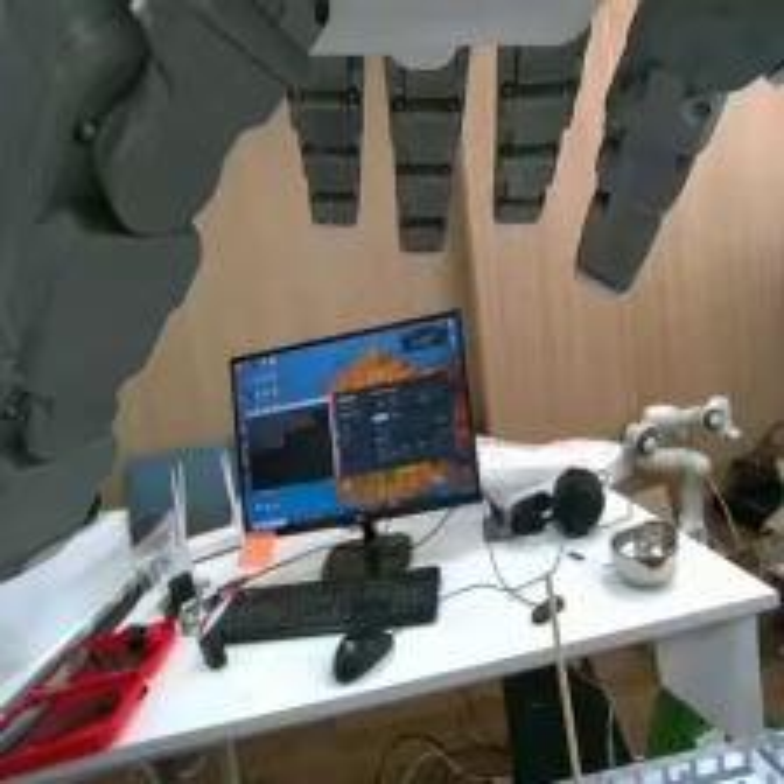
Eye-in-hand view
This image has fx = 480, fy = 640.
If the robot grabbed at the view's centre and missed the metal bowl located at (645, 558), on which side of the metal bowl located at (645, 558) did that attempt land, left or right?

left

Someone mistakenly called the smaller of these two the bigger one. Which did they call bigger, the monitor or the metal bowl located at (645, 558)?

the metal bowl

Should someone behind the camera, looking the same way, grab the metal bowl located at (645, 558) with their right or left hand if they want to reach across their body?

left

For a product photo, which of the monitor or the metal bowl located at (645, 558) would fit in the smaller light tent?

the metal bowl

